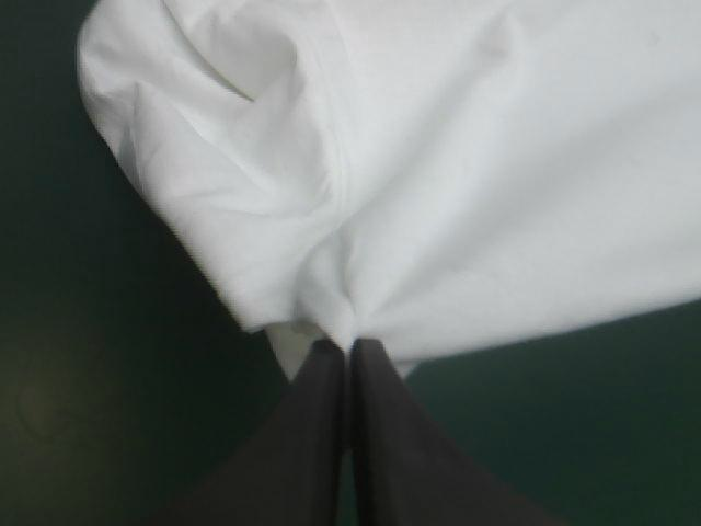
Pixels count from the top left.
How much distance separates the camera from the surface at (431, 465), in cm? Somewhere near 7.2 centimeters.
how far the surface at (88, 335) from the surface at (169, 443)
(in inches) Approximately 2.3 inches.
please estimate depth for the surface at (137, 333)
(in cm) Somewhere near 24.2 centimeters.
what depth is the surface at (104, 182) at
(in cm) 24.3 centimeters or so.
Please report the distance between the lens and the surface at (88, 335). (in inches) Close to 9.4 inches.
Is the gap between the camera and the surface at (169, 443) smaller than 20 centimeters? no
